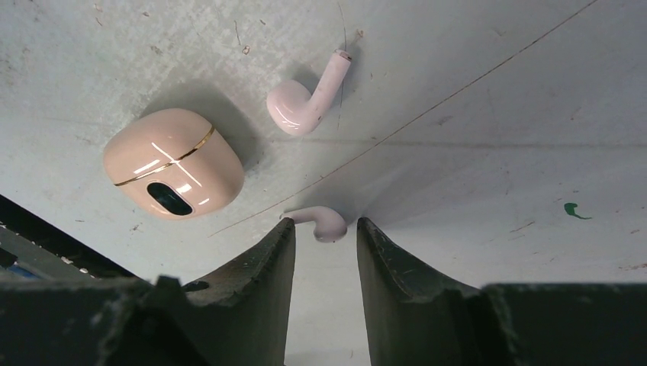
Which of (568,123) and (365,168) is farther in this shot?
(365,168)

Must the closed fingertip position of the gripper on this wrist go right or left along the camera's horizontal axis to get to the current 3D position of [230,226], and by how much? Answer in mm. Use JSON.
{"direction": "left", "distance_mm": 49}

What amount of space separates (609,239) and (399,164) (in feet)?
0.295

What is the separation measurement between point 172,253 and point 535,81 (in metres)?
0.202

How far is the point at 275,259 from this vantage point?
0.100 meters

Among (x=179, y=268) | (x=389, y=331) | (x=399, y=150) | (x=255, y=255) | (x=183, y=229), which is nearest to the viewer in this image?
(x=389, y=331)

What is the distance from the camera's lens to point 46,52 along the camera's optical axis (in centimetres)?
12.2

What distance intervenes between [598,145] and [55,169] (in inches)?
9.35

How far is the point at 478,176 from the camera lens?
12.1cm

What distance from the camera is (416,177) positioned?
12.7cm

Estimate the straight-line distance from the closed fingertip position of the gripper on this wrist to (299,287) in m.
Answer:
0.069

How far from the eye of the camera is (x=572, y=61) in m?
0.090

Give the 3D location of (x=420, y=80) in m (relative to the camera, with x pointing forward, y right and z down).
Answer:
(0.102, 0.029, -0.032)

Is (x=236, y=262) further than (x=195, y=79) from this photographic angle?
No

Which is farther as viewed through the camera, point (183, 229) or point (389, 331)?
point (183, 229)

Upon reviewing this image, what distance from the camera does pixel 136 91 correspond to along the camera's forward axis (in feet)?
0.412

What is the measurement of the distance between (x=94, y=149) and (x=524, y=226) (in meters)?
0.193

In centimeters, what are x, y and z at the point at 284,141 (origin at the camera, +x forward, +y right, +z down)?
(12.8, -1.6, -1.6)

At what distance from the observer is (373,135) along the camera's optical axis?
0.118m

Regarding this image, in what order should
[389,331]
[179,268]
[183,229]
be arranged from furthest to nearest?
[179,268] > [183,229] > [389,331]

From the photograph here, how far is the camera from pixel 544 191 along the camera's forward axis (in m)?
0.120

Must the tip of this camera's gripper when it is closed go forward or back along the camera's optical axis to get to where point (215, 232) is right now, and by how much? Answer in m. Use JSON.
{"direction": "forward", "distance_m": 0.028}

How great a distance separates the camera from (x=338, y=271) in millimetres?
180

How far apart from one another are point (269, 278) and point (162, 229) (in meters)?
0.124

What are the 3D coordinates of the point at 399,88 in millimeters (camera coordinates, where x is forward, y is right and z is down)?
(105, 23, -30)

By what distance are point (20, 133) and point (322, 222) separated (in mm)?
150

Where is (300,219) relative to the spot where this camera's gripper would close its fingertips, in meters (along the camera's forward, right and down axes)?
(0.003, -0.011, -0.001)
